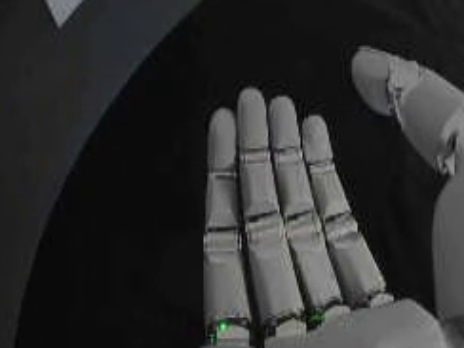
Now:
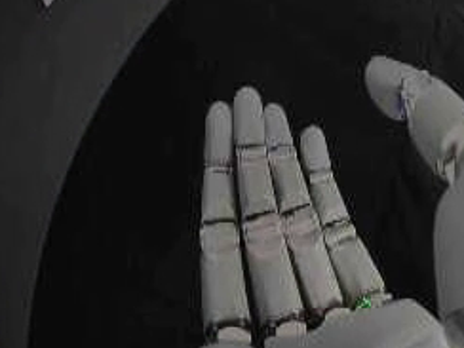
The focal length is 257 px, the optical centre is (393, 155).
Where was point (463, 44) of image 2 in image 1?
[463, 85]
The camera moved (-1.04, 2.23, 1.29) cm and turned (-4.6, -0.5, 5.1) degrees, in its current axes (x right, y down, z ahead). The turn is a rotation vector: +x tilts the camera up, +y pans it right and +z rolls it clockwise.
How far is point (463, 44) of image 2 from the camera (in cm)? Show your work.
Same point in image 1: (463, 85)
Lens distortion: too large to triangulate
Estimated depth ≈ 102.2 cm
